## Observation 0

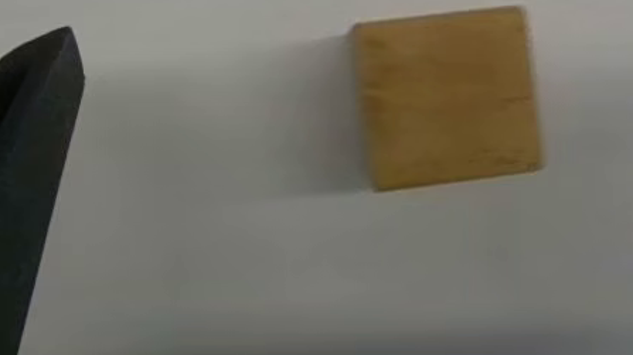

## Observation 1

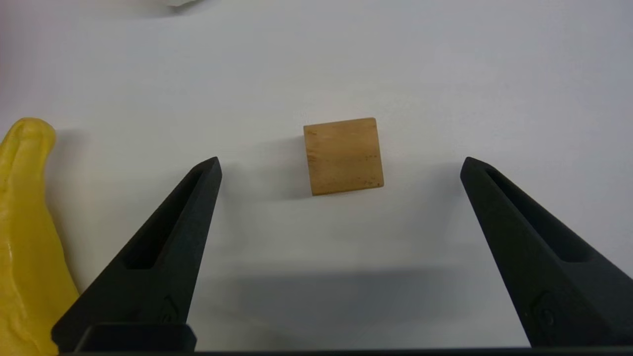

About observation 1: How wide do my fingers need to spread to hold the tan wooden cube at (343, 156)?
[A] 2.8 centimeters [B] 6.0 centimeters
A
